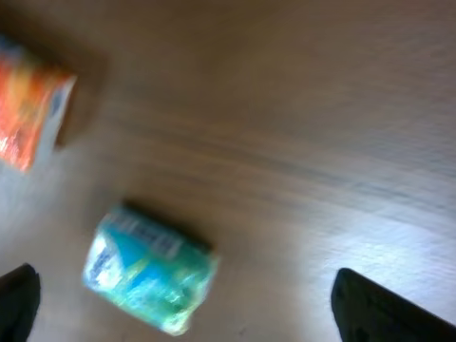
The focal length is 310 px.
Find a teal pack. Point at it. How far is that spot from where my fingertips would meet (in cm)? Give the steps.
Where the fingertips would meet: pixel (183, 283), depth ~ 9.5 cm
Teal pack: pixel (150, 270), depth ~ 17.7 cm
Forward = object depth - fingertip depth = 17.7 - 9.5 = 8.2 cm
Right of the fingertips ~ -1.9 cm
Down from the fingertips ~ 2.3 cm
Total distance = sqrt(forward**2 + right**2 + down**2) = sqrt(8.2**2 + (-1.9)**2 + 2.3**2) = 8.7 cm
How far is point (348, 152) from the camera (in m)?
0.153
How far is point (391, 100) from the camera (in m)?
0.139
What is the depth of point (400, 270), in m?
0.174
